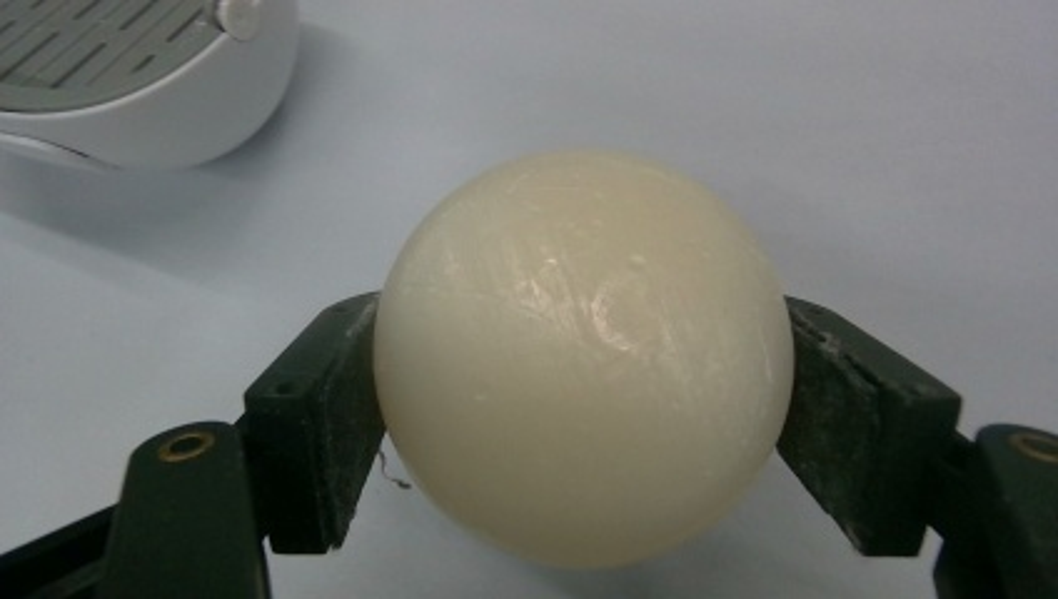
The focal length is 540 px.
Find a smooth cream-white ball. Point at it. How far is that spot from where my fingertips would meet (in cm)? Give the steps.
Where the fingertips would meet: pixel (570, 340), depth ≈ 11.2 cm
Smooth cream-white ball: pixel (585, 345), depth ≈ 7.2 cm
Ahead = object depth - fingertip depth = 7.2 - 11.2 = -4.0 cm
Right of the fingertips ≈ -0.1 cm
Down from the fingertips ≈ -0.2 cm
Distance = √(ahead² + right² + down²) = √((-4.0)² + (-0.1)² + (-0.2)²) = 4.0 cm
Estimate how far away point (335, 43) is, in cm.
18.0
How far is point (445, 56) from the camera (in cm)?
17.1
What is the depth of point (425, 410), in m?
0.078
